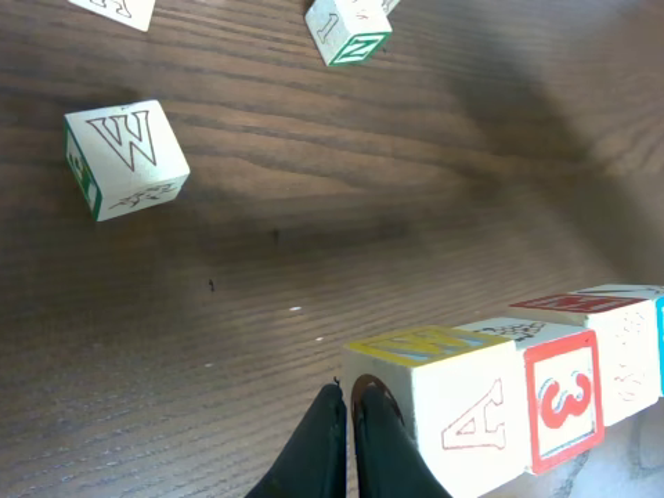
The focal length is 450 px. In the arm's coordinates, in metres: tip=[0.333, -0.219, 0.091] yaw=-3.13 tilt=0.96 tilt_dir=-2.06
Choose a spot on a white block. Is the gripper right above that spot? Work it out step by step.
White block: at (126, 161)
Where the gripper would land: (348, 409)
Offset right in the picture ≈ -0.046 m
Offset up in the picture ≈ 0.077 m
Picture right, in the arm's axes = (cos(yaw), sin(yaw)) = (cos(-3.13), sin(-3.13)) = (-1.000, -0.012)
Picture up, in the arm's axes = (-sin(yaw), cos(yaw)) = (0.012, -1.000)
Move = offset right * picture right + offset up * picture up = -0.046 * (-1.000, -0.012) + 0.077 * (0.012, -1.000) = (0.047, -0.076) m
New position = tip + move = (0.333, -0.219) + (0.047, -0.076) = (0.380, -0.295) m
Distance to move = sqrt(0.047^2 + (-0.076)^2) = 0.089 m
Lined up (within 0.02 m)? 0.089 >= 0.02, so no
